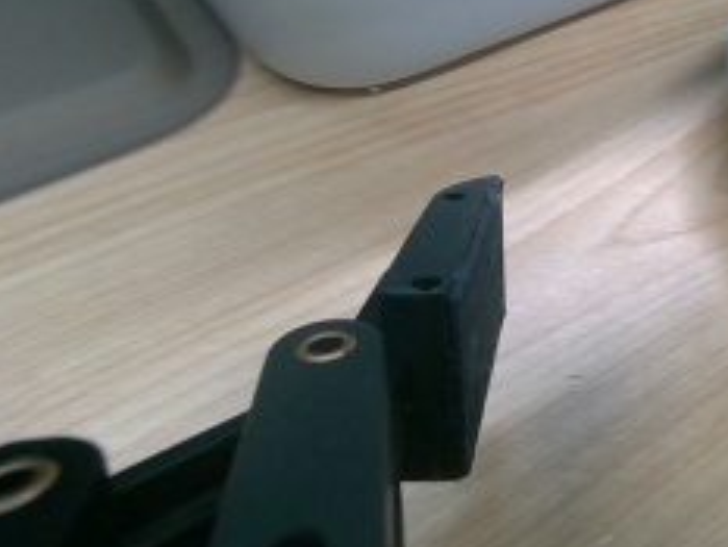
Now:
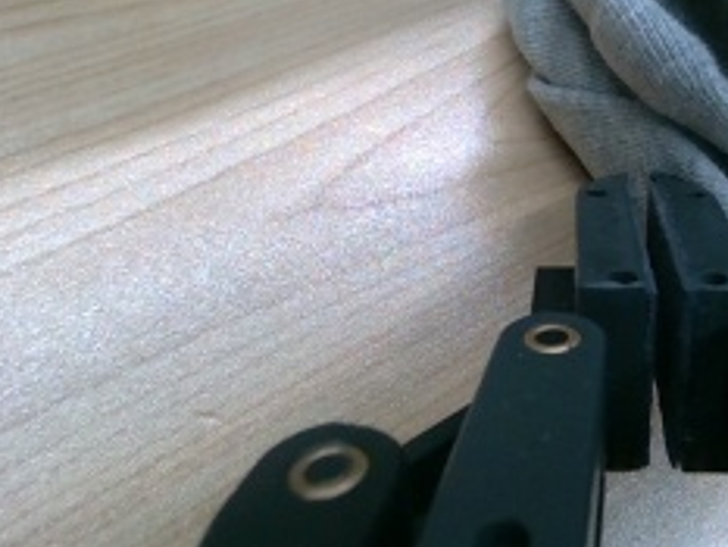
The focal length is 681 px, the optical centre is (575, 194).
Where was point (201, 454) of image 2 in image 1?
[577, 402]
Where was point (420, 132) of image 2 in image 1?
[673, 189]
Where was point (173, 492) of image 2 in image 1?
[565, 425]
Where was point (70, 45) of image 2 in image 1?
[442, 148]
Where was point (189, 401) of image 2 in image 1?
[562, 368]
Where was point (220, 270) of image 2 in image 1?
[562, 286]
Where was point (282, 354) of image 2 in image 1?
[614, 339]
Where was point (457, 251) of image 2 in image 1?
[716, 269]
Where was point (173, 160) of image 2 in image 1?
[518, 217]
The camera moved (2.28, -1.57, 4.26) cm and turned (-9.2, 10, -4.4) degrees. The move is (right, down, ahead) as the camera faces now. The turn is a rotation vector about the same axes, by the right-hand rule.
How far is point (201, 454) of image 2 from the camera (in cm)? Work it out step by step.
Match in image 1: (577, 402)
Lens distortion: small
With the camera's turn undone = (577, 402) rotated by (9.2, -10, 4.4) degrees = (447, 284)
Shift in x = 447 - 201 = 246 px
Pixels from centre = 447 - 575 = -128 px
Depth = (focal length * move right - pixels from centre * move ahead) / shift = (681 * 2.28 - (-128) * 4.26) / 246 = (1552.68 - (-545.28)) / 246 = 2097.96 / 246 = 8.5 cm
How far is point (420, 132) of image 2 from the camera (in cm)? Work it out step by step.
Match in image 1: (673, 189)
Lens distortion: small
With the camera's turn undone = (673, 189) rotated by (9.2, -10, 4.4) degrees = (558, 82)
Shift in x = 558 - 420 = 138 px
Pixels from centre = 558 - 575 = -17 px
Depth = (focal length * move right - pixels from centre * move ahead) / shift = (681 * 2.28 - (-17) * 4.26) / 138 = (1552.68 - (-72.42)) / 138 = 1625.1 / 138 = 11.8 cm
